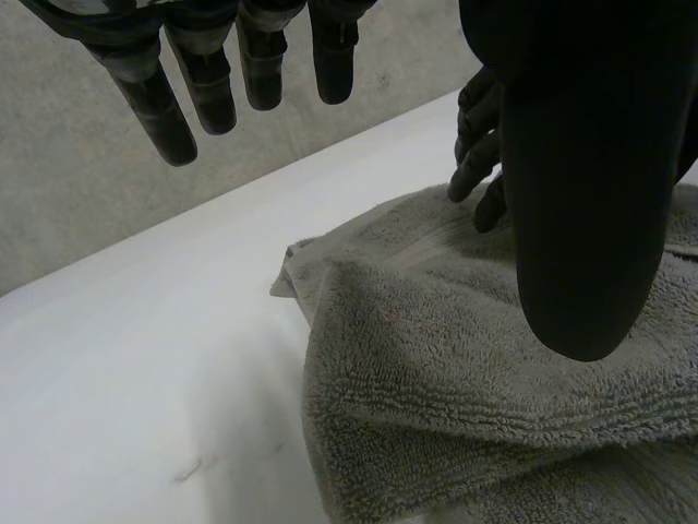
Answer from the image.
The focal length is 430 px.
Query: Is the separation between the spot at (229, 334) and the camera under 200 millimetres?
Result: No.
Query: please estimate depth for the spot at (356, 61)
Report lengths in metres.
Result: 0.790 metres.
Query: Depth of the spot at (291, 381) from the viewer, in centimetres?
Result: 28.0 centimetres.
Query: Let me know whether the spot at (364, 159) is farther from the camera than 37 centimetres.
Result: Yes.
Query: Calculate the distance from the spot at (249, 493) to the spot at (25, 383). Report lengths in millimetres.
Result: 311 millimetres.
